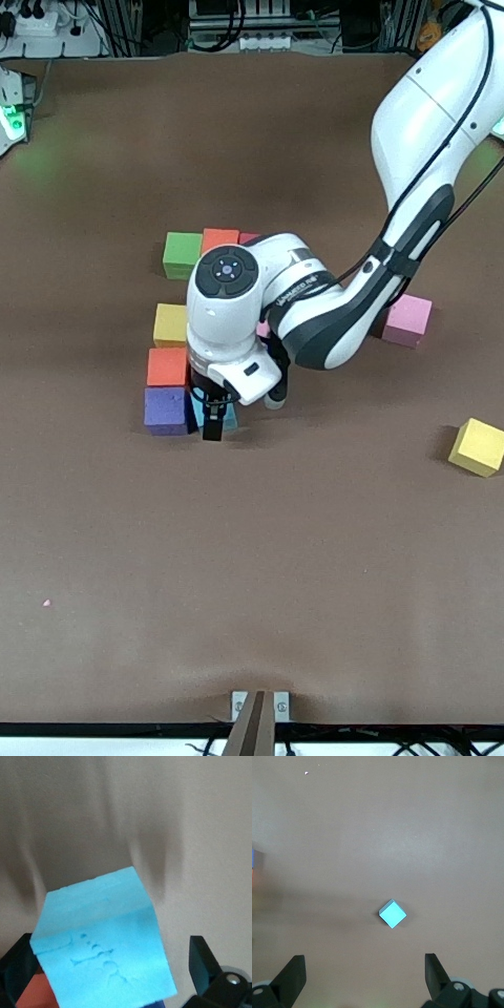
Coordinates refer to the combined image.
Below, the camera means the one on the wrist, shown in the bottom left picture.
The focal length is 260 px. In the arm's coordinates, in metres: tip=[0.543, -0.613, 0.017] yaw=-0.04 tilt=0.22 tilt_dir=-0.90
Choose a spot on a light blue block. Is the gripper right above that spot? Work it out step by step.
Light blue block: pixel (102, 948)
Where the gripper would land: (114, 948)
Offset right in the image: about -0.007 m
Offset up in the image: about 0.027 m
Image right, in the arm's axes = (cos(yaw), sin(yaw)) = (cos(-0.04), sin(-0.04)) = (0.999, -0.040)
Image up, in the arm's axes = (-sin(yaw), cos(yaw)) = (0.040, 0.999)
Move = offset right * image right + offset up * image up = -0.007 * (0.999, -0.040) + 0.027 * (0.040, 0.999) = (-0.006, 0.027) m
Goal = tip + move = (0.543, -0.613) + (-0.006, 0.027) = (0.537, -0.586) m
Length of the move = sqrt((-0.006)^2 + 0.027^2) = 0.028 m
Lined up (within 0.02 m)? 0.028 >= 0.02, so no
